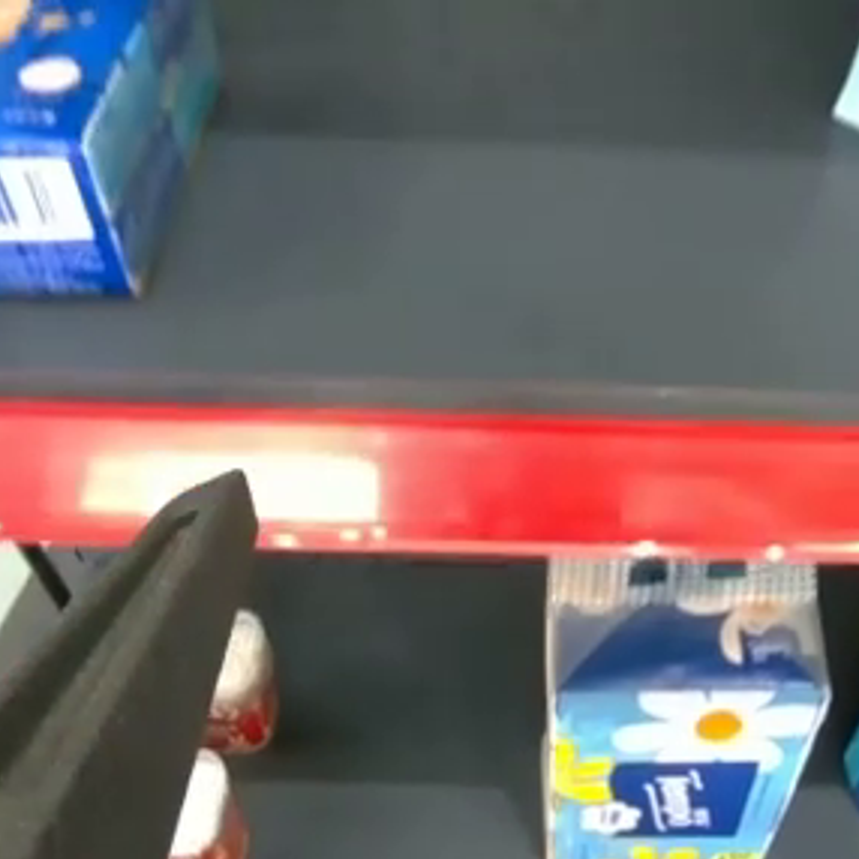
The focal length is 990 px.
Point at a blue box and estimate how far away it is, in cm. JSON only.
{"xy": [686, 641], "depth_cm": 49.4}
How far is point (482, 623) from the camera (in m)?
0.748
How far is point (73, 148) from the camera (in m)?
0.264
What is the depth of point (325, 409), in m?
0.276
